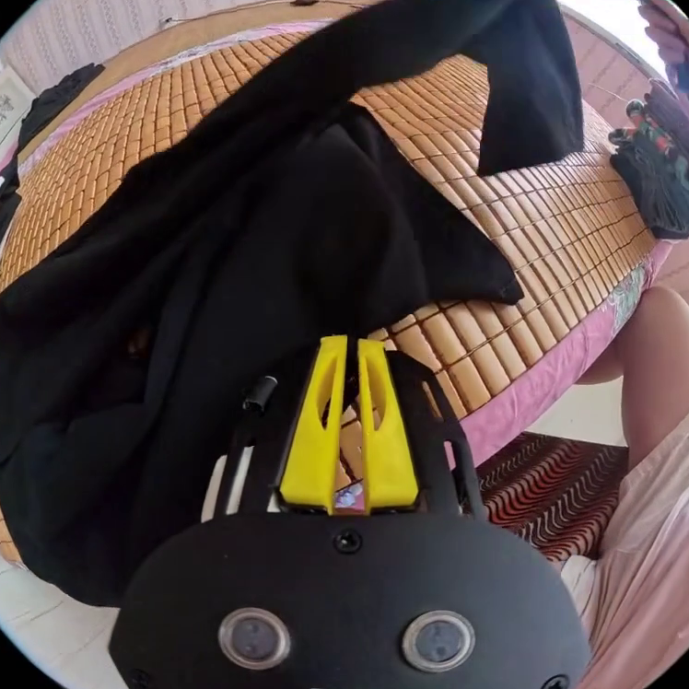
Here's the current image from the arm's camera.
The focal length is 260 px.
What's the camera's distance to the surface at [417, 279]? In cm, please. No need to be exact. 18 centimetres.
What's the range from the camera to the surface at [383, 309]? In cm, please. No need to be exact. 17 centimetres.
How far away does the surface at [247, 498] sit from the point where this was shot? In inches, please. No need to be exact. 2 inches.
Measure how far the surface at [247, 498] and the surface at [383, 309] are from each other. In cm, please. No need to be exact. 14 centimetres.
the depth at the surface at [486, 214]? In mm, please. 211 millimetres.
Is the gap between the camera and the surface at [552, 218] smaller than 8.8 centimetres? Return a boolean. False
